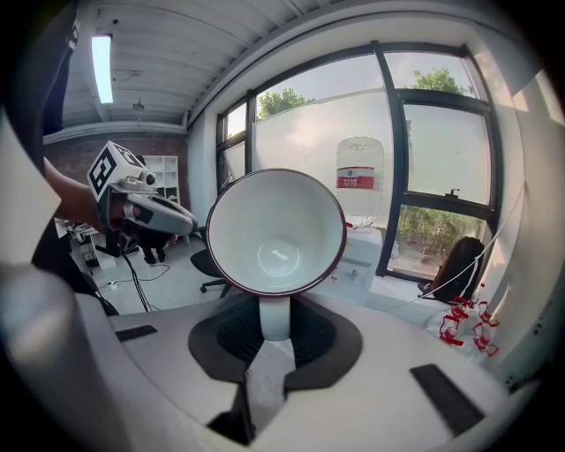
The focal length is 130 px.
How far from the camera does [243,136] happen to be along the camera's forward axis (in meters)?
1.748

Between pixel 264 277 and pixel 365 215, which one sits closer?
pixel 264 277

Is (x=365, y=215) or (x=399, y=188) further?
(x=399, y=188)

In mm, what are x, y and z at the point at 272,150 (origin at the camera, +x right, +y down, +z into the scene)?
(-122, -951, 1563)

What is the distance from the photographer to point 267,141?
1584 mm

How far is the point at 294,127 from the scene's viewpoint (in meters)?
1.309

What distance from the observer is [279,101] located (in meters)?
1.348

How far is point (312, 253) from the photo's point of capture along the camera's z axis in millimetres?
93

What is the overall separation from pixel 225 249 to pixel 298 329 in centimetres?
7.6

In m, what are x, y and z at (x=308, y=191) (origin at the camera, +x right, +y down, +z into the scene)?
(0.020, -0.025, 0.096)

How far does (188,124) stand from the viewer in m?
2.260

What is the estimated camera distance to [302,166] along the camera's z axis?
1.362 meters

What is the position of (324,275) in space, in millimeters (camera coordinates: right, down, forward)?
(25, 30, 74)

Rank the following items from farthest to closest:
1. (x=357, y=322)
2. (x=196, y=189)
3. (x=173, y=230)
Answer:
1. (x=196, y=189)
2. (x=173, y=230)
3. (x=357, y=322)

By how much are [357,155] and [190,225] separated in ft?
2.260

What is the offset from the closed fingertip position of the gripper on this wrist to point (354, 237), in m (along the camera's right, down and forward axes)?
(0.348, 0.007, 0.475)

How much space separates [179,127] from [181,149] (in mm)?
519

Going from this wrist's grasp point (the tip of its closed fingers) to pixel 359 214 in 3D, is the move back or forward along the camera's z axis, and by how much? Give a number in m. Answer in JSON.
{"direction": "forward", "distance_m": 0.483}

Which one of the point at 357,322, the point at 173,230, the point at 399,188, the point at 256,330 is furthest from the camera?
the point at 399,188

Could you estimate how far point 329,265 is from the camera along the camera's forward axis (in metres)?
0.076

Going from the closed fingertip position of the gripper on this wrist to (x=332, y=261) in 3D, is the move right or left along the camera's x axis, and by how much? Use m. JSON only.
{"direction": "right", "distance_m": 0.037}

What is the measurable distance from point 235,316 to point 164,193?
11.288ft

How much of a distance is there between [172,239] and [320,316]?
0.235m

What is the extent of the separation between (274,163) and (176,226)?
163.4cm

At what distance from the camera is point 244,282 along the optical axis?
0.247ft

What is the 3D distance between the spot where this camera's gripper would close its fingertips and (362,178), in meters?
0.626

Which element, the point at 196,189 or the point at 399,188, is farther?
the point at 196,189
